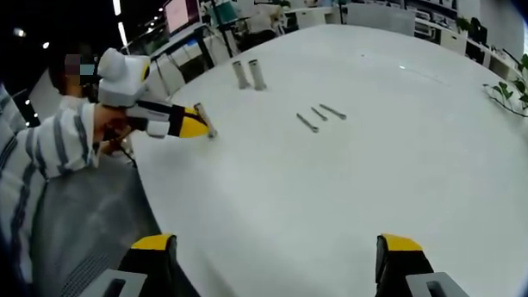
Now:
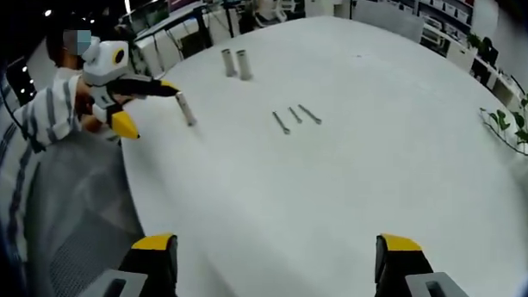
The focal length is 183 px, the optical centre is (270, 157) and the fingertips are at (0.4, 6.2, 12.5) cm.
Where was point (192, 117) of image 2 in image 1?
[213, 129]
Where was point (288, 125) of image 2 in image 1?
[315, 123]
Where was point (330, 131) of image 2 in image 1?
[353, 127]
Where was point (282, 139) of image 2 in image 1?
[311, 137]
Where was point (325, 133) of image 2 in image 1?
[349, 128]
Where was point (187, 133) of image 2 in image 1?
[209, 144]
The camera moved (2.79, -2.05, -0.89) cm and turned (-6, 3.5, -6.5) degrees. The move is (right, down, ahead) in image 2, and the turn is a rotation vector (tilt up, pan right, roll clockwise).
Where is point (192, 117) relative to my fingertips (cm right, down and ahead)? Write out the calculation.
Same point in image 1: (213, 129)
Lens distortion: too large to triangulate
Depth by eye ≈ 28.6 cm
Right of the camera ≈ -13.2 cm
Down from the camera ≈ -6.7 cm
Offset = (right, down, depth) - fingertips = (-13.2, -6.7, 28.6) - (0.4, 6.2, 12.5) = (-13.6, -12.9, 16.1) cm
Would the fingertips close on that exact spot? no
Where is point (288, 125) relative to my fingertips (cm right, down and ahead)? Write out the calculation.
Same point in image 1: (315, 123)
Lens distortion: small
Corrected for the turn = (315, 123) rotated by (6, -3.5, 6.5) degrees = (309, 108)
Disparity in x = 309 - 288 = 21 px
Pixels from centre = 309 - 270 = 39 px
Depth = (focal length × move right - pixels from centre × move ahead) / disparity = (183 × 2.79 - 39 × (-0.89)) / 21 = (510.57 - (-34.71)) / 21 = 545.28 / 21 = 26.0 cm
Right of the camera = (x - centre x) × depth / focal length = (288 - 270) × 26.0 / 183 = 2.6 cm
Down from the camera = (y - centre y) × depth / focal length = (125 - 157) × 26.0 / 183 = -4.5 cm
Offset = (right, down, depth) - fingertips = (2.6, -4.5, 26.0) - (0.4, 6.2, 12.5) = (2.2, -10.7, 13.5) cm
Would the fingertips close on that exact spot? no
